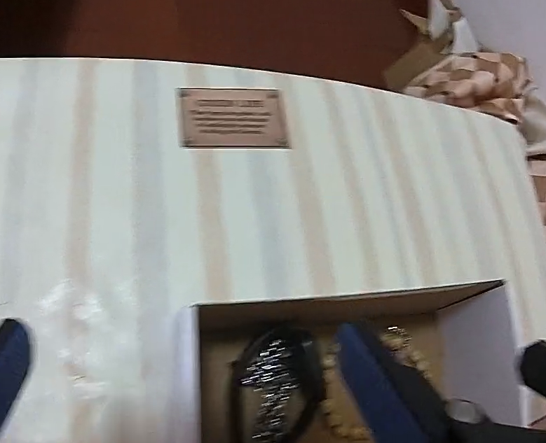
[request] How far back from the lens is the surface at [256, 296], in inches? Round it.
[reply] around 10 in
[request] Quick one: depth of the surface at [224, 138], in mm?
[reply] around 280 mm
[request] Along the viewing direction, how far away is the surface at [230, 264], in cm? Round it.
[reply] around 25 cm
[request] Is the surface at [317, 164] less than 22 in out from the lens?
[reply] yep
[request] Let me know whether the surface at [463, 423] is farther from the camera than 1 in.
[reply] yep
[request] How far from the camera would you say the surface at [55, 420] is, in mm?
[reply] around 187 mm
